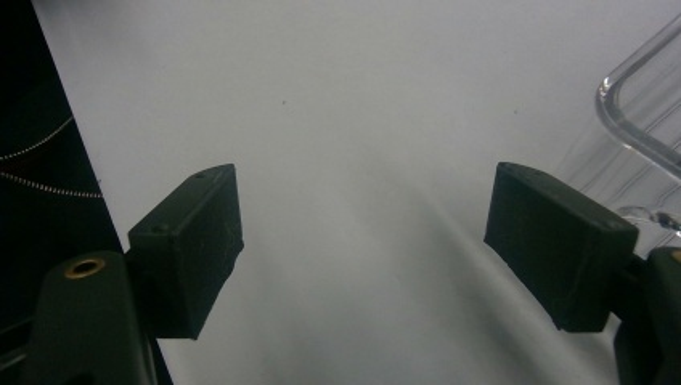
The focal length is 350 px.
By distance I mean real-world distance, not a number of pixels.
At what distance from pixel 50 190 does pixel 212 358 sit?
6.83 inches

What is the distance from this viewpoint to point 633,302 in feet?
0.211

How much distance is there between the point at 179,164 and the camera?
0.190 metres

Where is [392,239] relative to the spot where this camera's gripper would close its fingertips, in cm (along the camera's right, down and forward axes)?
(1.3, 1.3, 3.1)

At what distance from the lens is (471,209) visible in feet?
0.455

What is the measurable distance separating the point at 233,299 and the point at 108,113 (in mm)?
157

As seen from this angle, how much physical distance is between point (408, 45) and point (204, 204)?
0.457ft

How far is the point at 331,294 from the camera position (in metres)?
0.142

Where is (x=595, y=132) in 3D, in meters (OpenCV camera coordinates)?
(0.100, -0.024, 0.136)

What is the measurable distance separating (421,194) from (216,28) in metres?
0.173

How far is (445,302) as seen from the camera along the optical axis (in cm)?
12.9

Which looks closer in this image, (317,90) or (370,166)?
(370,166)

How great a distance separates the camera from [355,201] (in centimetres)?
15.4

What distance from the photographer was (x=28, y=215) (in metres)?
0.223

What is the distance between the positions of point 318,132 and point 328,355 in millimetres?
100

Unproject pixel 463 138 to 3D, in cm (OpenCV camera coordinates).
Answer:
(5.3, -2.3, 15.0)

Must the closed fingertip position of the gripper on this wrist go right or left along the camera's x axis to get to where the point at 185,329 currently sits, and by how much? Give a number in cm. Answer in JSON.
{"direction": "left", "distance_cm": 4.1}

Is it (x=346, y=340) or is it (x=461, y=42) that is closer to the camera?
(x=346, y=340)

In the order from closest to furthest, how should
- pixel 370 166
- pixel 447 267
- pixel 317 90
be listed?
pixel 447 267
pixel 370 166
pixel 317 90

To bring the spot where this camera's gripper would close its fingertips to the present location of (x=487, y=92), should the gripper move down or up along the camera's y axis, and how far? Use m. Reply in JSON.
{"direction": "up", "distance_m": 0.051}

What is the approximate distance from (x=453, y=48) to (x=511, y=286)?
112 mm

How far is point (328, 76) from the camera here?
183 millimetres

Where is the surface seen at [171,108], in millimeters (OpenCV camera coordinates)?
(-101, -50, 207)

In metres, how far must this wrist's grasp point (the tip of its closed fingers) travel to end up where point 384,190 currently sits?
0.041

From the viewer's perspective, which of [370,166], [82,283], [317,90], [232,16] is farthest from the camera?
[232,16]

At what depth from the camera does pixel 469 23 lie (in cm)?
17.1

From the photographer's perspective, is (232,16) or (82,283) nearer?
(82,283)
